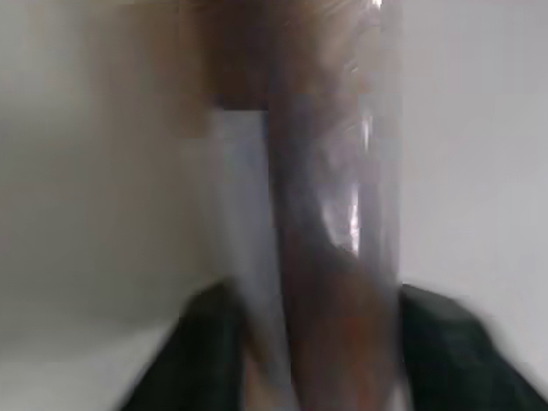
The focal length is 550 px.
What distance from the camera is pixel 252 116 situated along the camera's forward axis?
0.236 ft

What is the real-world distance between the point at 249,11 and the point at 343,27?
0.037 ft

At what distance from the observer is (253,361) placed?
0.086m

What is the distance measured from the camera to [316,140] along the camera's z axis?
7.2 centimetres

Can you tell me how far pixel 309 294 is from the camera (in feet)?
0.263

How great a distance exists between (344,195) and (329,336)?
0.071 ft

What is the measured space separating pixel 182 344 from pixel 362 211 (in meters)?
0.031

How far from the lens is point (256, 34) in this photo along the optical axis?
67mm

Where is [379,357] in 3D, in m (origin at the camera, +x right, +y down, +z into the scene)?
(0.017, 0.024, 0.086)

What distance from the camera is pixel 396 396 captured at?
0.093m

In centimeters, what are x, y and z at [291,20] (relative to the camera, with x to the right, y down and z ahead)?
(0.2, -2.1, 6.6)

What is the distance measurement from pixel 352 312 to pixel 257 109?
33 mm

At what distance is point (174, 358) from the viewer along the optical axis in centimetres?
7.1

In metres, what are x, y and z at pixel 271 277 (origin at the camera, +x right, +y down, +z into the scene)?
(0.000, 0.011, 0.080)

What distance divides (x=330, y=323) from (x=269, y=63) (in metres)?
0.038

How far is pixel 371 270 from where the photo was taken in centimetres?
8.2

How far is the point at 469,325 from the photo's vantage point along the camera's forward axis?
7.6 cm
